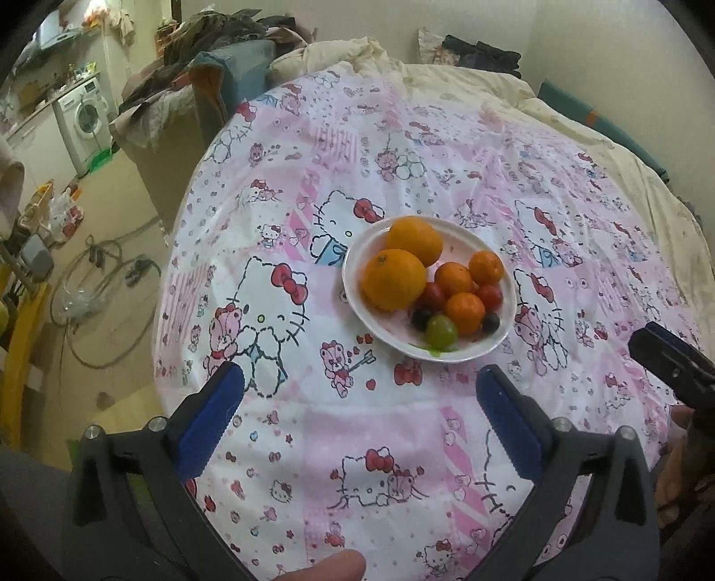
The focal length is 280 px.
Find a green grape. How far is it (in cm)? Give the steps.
Position in the image: (440, 334)
Endpoints: (429, 344), (451, 321)
Apparent size = √((451 - 429)² + (344 - 321)²) = 32 px
Physical size ≈ 3.1 cm
Distance from the camera = focal length · physical size / apparent size = 280 · 3.1 / 32 = 27.1 cm
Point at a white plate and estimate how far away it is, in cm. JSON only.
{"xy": [391, 327], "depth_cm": 26.5}
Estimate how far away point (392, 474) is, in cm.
18.3
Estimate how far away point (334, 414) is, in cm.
20.6
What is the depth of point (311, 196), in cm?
34.4
